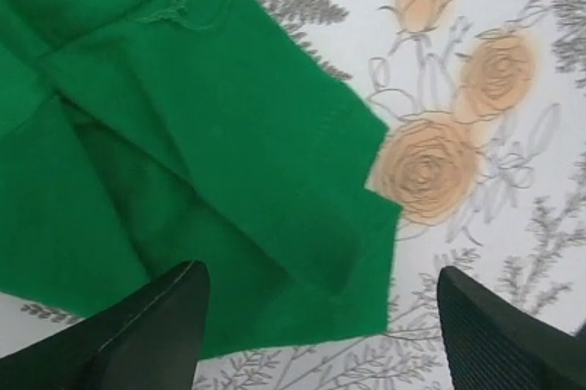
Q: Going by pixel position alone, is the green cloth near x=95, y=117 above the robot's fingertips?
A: yes
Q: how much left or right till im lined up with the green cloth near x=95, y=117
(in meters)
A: left 0.062 meters
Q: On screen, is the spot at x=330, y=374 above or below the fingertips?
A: below
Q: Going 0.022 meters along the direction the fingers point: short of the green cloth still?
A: yes
